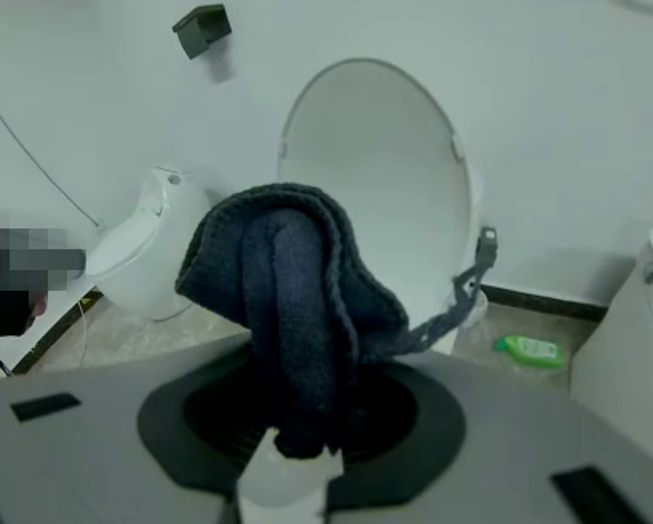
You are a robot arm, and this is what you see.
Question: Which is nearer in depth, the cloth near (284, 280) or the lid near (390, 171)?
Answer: The cloth, it seems.

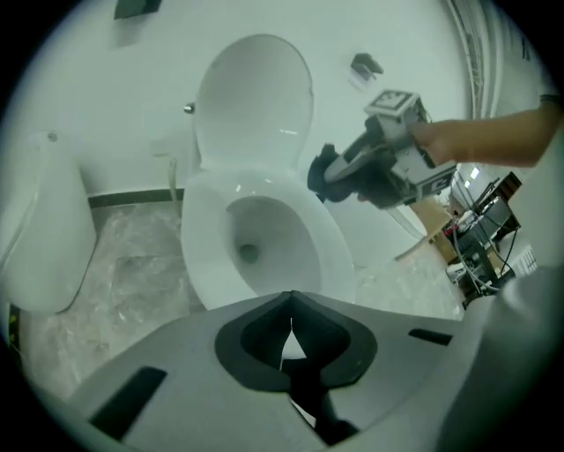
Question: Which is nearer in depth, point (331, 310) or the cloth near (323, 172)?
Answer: Point (331, 310), it seems.

